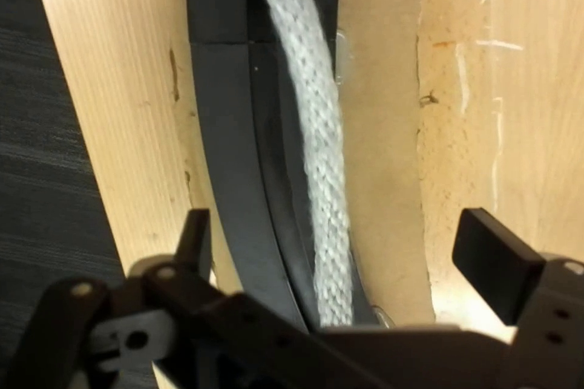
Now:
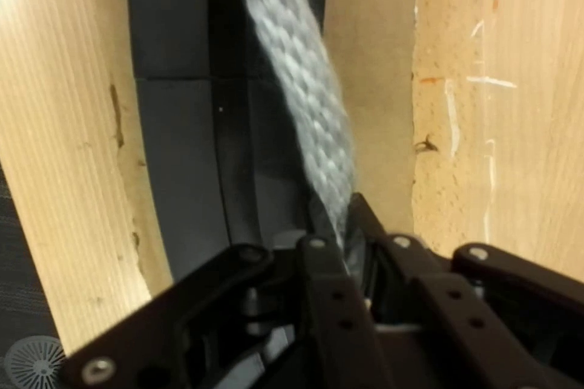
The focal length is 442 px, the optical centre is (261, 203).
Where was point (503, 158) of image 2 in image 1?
[510, 115]
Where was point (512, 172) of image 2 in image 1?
[519, 127]
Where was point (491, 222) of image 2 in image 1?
[499, 174]
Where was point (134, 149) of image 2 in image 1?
[187, 102]
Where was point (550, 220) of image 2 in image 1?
[555, 173]
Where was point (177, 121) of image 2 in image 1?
[221, 77]
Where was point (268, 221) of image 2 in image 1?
[293, 160]
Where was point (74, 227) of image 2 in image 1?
[136, 173]
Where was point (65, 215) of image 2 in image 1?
[128, 163]
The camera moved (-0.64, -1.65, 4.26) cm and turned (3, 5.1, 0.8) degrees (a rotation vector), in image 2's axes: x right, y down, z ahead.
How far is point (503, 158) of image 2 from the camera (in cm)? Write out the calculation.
Match in image 1: (510, 115)
Lens distortion: small
Corrected for the turn = (510, 115) rotated by (-3, -5.1, -0.8) degrees = (458, 139)
Parallax in x = 458 − 503 = -45 px
Pixels from centre = 458 − 261 = 197 px
Depth = (focal length × move right − pixels from centre × move ahead) / parallax = (442 × (-0.64) − 197 × 4.26) / (-45) = (-282.88 − 839.22) / (-45) = -1122.1 / (-45) = 24.9 cm
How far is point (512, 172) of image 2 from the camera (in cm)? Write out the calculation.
Match in image 1: (519, 127)
Lens distortion: small
Corrected for the turn = (519, 127) rotated by (-3, -5.1, -0.8) degrees = (466, 150)
Parallax in x = 466 − 512 = -46 px
Pixels from centre = 466 − 261 = 205 px
Depth = (focal length × move right − pixels from centre × move ahead) / parallax = (442 × (-0.64) − 205 × 4.26) / (-46) = (-282.88 − 873.3) / (-46) = -1156.18 / (-46) = 25.1 cm
